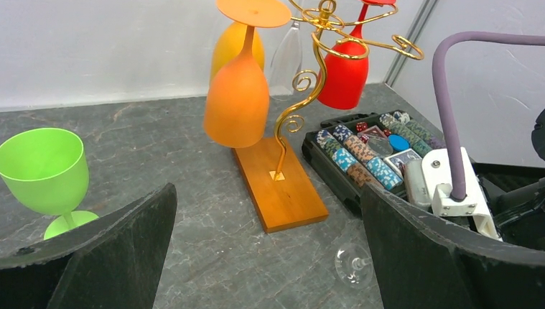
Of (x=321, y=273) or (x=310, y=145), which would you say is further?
(x=310, y=145)

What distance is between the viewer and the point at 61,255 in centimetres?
6.9

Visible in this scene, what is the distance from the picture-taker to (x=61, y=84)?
63.7cm

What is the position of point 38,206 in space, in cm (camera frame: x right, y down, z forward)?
(-26.5, 5.9, 35.0)

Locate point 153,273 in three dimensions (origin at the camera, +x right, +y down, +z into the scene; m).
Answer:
(-0.046, 0.045, 0.119)

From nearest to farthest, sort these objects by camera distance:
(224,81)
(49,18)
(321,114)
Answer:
1. (224,81)
2. (49,18)
3. (321,114)

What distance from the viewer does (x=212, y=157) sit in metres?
0.622

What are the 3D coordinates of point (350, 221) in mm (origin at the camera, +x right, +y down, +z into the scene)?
(145, 125, 575)

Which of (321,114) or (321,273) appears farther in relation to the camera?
(321,114)

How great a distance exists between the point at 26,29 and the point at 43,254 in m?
0.663

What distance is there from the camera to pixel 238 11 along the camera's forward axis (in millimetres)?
295

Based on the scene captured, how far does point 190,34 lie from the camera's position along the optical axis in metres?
0.680

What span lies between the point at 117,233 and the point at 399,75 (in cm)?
108.1

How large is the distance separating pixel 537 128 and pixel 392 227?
15.6 cm

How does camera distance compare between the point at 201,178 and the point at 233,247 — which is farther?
the point at 201,178

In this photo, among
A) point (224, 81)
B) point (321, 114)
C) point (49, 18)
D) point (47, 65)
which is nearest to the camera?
point (224, 81)

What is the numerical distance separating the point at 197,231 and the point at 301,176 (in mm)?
223

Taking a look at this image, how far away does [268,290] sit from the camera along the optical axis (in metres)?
0.451

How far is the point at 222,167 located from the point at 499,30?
743mm

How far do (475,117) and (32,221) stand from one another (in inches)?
39.06

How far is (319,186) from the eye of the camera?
62.2 cm

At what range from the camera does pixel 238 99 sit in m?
0.356

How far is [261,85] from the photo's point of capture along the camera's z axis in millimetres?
363
